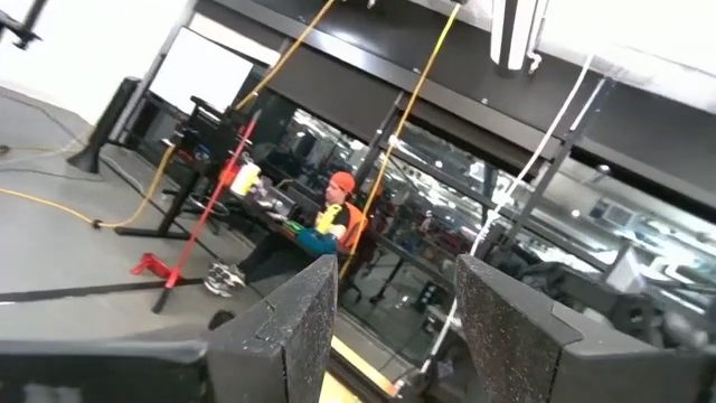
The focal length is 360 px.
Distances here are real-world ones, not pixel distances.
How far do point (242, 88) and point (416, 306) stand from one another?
267.4cm

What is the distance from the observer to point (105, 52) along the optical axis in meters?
3.613

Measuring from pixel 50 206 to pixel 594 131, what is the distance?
3996mm

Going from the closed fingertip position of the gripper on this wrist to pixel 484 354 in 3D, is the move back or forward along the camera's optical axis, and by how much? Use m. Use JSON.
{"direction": "back", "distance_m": 0.024}

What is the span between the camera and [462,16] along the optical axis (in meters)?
3.164

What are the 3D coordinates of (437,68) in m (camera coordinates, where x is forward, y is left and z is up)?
(3.231, -0.684, 1.219)

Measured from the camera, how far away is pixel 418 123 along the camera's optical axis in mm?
3361

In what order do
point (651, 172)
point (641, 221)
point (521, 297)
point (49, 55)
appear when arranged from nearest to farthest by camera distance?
point (521, 297) → point (651, 172) → point (641, 221) → point (49, 55)

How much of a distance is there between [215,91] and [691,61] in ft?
12.328

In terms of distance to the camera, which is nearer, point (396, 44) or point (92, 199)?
point (92, 199)

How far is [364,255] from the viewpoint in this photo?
3.527 m

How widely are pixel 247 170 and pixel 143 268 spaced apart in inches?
36.96

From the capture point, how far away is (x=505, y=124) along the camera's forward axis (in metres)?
3.058

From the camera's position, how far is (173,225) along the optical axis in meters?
3.193

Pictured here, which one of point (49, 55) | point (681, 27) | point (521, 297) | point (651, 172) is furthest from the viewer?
point (49, 55)

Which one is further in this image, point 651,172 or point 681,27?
point 651,172

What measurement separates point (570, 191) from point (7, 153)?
4533 millimetres

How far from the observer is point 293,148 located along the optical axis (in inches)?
141.53

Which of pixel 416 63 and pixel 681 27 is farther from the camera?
pixel 416 63

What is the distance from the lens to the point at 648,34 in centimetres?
228.1

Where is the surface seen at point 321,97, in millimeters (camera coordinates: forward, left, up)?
(3521, 388, 1042)

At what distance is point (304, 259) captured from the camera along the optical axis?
258.5cm

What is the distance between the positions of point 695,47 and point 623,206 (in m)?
1.317

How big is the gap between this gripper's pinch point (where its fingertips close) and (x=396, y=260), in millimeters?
3409

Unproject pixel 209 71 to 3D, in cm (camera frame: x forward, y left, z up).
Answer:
(355.5, 149.8, 132.3)

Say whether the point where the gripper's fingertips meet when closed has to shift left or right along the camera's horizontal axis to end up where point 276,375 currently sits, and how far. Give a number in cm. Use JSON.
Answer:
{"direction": "left", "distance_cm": 2.3}

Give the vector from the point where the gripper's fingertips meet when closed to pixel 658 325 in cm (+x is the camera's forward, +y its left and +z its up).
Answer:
(28.8, -31.9, -11.4)
